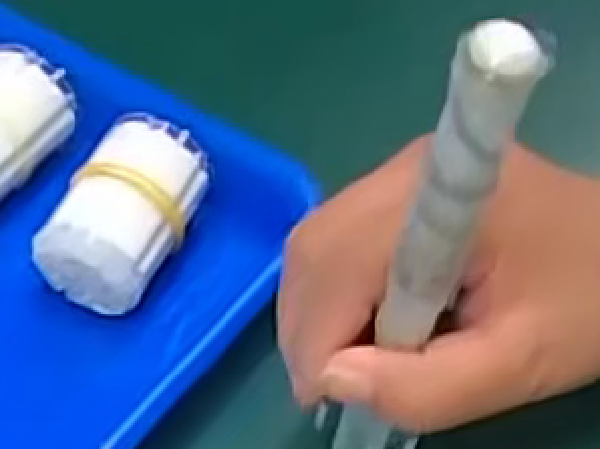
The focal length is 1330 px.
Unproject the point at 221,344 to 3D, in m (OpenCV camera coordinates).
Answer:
(-0.025, 0.039, 0.435)

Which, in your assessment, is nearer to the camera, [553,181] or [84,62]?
[553,181]

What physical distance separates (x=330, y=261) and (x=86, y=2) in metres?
0.336

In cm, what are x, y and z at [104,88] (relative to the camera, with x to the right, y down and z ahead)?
(-7.2, -5.0, 50.2)

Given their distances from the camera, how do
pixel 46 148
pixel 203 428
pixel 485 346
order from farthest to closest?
pixel 46 148, pixel 203 428, pixel 485 346

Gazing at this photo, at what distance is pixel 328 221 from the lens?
366 mm

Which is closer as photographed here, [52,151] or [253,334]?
[253,334]

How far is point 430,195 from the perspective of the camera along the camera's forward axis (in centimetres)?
31.1

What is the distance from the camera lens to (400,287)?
0.334 meters

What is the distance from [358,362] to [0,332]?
0.210 m

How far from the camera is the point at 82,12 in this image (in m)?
0.661

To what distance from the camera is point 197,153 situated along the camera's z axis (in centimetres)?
47.0

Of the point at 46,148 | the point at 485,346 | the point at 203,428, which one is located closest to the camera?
the point at 485,346

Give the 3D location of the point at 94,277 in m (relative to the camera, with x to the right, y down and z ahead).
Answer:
(-0.067, 0.017, 0.441)

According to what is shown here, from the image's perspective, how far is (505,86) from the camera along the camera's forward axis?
0.278 metres

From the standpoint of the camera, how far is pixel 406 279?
33.2 cm

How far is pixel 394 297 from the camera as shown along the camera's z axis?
0.337 metres

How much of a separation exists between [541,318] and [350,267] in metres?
0.052

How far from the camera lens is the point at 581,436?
1.429ft

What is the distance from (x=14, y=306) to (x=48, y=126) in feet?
0.238

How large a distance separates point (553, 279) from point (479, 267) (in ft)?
0.067

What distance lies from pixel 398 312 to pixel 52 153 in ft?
0.649
